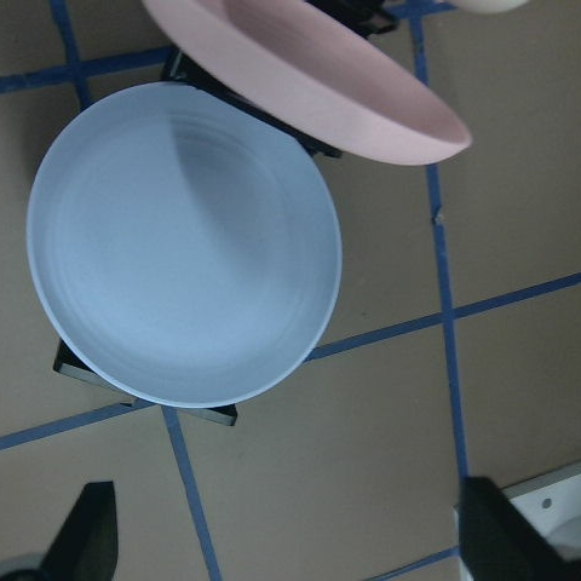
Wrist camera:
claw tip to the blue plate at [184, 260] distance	23.6 centimetres
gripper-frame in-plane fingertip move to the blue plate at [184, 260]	5.1 centimetres left / 5.4 centimetres up
